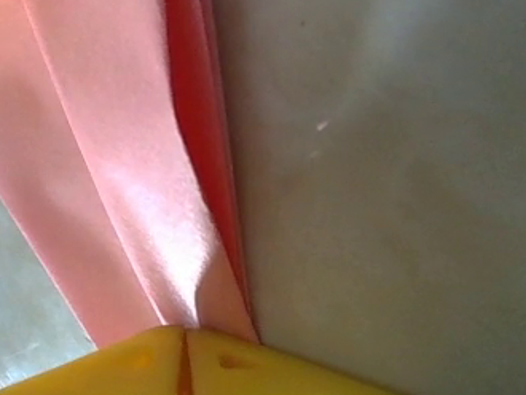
The paper at x=110, y=51 lies to the gripper's left.
Measured from the camera, the paper at x=110, y=51 is 0.080 m away.
